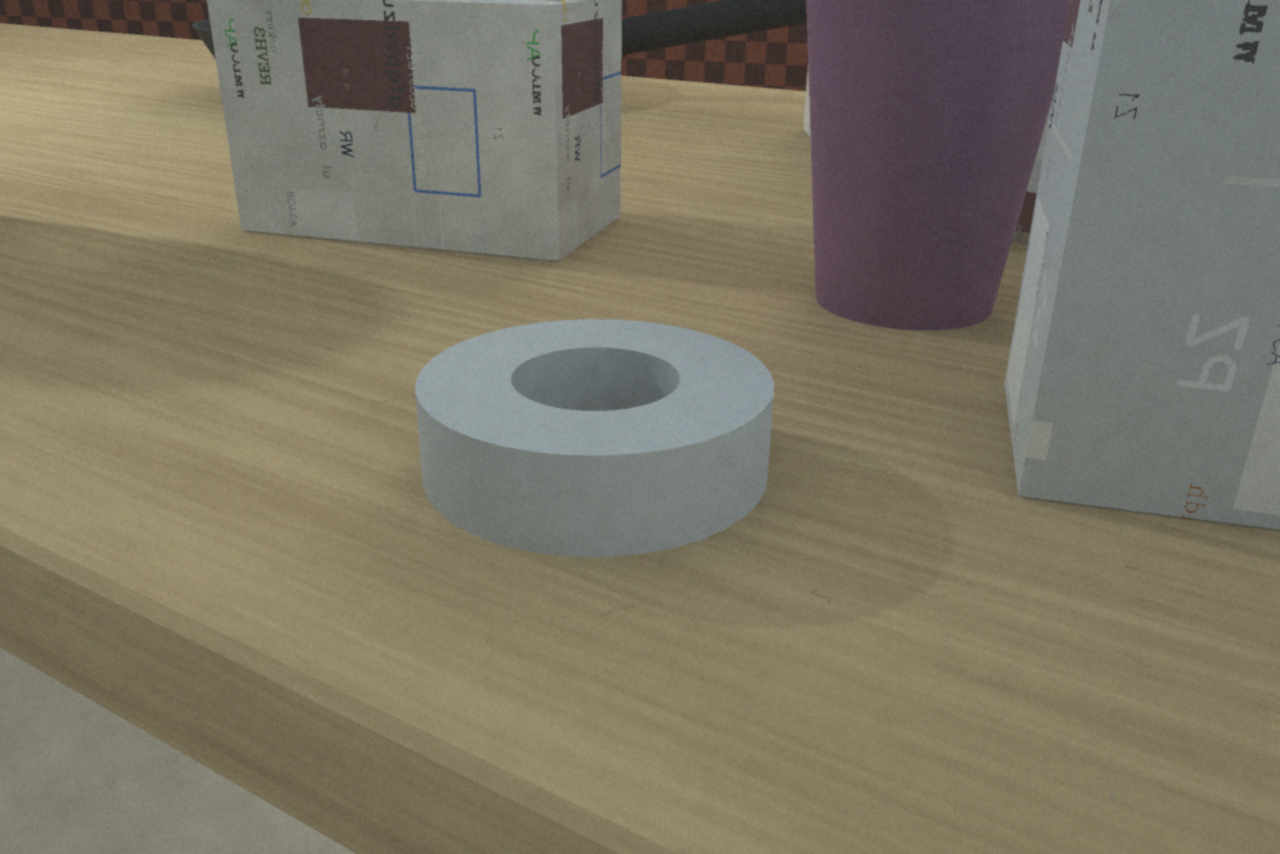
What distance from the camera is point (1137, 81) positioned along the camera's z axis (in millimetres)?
163

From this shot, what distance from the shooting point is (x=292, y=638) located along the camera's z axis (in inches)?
6.09

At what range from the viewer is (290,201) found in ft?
1.170

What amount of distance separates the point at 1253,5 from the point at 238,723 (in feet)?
0.609

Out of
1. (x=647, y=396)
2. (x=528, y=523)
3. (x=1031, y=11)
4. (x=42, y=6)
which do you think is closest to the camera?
(x=528, y=523)

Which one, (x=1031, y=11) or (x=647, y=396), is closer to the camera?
(x=647, y=396)

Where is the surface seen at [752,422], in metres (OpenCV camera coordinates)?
(0.020, -0.001, 0.182)

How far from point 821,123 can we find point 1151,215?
119mm

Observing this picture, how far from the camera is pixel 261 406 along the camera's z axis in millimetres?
231

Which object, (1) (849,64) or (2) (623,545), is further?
(1) (849,64)

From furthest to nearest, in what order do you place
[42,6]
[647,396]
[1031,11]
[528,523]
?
[42,6] > [1031,11] > [647,396] > [528,523]

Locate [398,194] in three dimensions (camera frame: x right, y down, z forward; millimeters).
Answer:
(-79, -76, 344)

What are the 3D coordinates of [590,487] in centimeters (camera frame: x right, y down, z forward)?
(-0.8, 1.0, 17.1)

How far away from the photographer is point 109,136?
21.23 inches

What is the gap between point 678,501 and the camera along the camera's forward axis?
0.176 metres

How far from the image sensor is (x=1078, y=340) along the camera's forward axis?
182 mm

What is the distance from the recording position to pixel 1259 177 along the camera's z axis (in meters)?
0.164

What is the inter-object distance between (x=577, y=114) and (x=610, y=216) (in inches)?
2.07

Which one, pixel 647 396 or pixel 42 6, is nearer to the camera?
pixel 647 396

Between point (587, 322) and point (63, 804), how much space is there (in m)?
0.929

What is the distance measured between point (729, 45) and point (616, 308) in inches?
112.21

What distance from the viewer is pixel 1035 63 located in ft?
0.824
